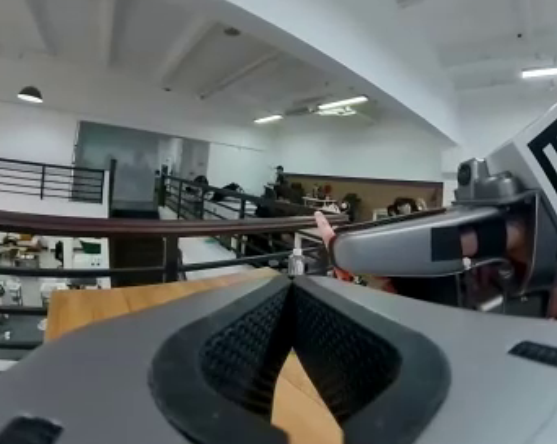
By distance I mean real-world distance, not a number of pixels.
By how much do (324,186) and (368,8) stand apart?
15.078 feet

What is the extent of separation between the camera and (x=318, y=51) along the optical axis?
132.0 cm

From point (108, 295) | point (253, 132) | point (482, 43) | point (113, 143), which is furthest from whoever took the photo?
point (253, 132)

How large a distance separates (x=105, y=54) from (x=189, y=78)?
1957 mm

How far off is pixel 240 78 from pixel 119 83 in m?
2.938

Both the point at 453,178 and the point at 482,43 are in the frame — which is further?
the point at 453,178

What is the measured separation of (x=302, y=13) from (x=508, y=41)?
10.724ft

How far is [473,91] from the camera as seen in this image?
3279mm

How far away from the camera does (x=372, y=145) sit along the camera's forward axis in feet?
16.508

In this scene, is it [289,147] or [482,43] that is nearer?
[482,43]

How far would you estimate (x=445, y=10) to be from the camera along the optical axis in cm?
184.2

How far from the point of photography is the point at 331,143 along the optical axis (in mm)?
5748

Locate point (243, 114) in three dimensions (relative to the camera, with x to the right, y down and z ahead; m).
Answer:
(-1.003, -2.924, 6.317)

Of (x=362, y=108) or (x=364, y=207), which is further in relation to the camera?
(x=364, y=207)

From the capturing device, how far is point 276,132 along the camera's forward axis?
22.703ft

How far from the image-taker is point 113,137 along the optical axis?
5.171m

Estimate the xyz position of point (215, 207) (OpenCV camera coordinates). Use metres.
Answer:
(-1.068, -0.230, 4.188)

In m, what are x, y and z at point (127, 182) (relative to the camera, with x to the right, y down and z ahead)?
(-3.823, -0.838, 5.733)

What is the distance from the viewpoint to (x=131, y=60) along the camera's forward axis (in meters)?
4.141

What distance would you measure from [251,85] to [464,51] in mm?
4273

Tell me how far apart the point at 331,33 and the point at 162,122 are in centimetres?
535.1

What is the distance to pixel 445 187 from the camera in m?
4.042

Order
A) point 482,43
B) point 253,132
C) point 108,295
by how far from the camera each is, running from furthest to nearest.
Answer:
point 253,132
point 482,43
point 108,295
